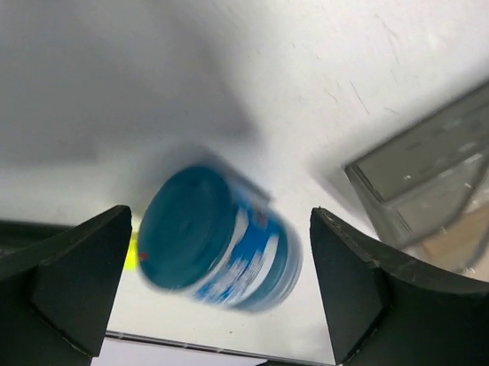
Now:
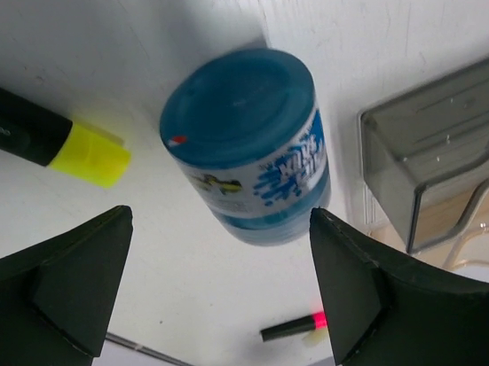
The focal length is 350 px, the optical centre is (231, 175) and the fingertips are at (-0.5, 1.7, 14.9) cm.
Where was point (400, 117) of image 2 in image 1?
[391, 157]
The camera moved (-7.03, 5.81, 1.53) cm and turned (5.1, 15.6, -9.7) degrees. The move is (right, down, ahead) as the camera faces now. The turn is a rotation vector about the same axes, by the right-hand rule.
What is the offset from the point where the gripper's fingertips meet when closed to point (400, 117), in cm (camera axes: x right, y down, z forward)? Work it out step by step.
Match in image 1: (391, 157)
Lens distortion: small
Without the rotation = (391, 157) rotated by (-5.1, -15.6, 9.7) degrees = (285, 206)
Parallax in x = 285 - 400 = -115 px
Pixels from centre = 285 - 231 = 54 px
Depth = (focal length · move right - pixels from centre · move ahead) / parallax = (350 · (-7.03) - 54 · 1.53) / (-115) = (-2460.5 - 82.62) / (-115) = -2543.12 / (-115) = 22.1 cm
Right of the camera = (x - centre x) · depth / focal length = (400 - 231) · 22.1 / 350 = 10.7 cm
Down from the camera = (y - centre y) · depth / focal length = (117 - 175) · 22.1 / 350 = -3.7 cm
Offset = (right, down, depth) - fingertips = (10.7, -3.7, 22.1) - (-0.5, 1.7, 14.9) = (11.2, -5.4, 7.2) cm
Between the fingers? no
